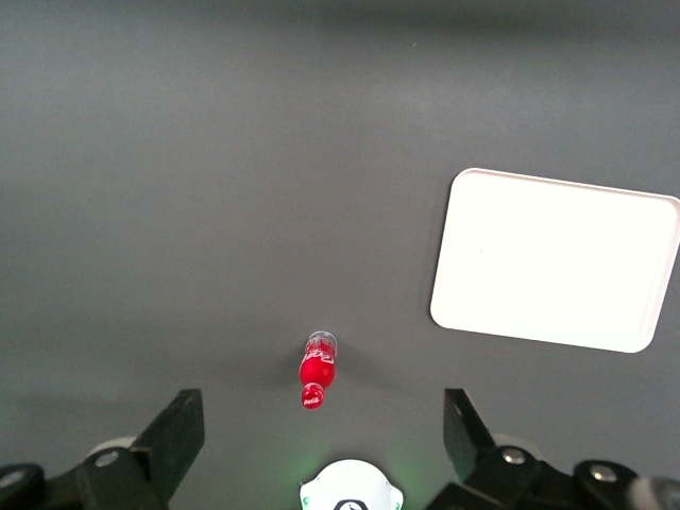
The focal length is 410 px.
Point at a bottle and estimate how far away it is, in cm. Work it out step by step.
Location: (317, 367)
Edge pixels: (299, 368), (334, 371)
Span in the image = sqrt((334 - 299)^2 + (371 - 368)^2) = 35 px
Physical span: about 5.0 cm
Depth = focal length * physical span / span in the image = 410 * 5.0 / 35 = 58.6 cm
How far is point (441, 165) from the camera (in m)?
0.646
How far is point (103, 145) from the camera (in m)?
0.649
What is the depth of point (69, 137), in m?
0.647
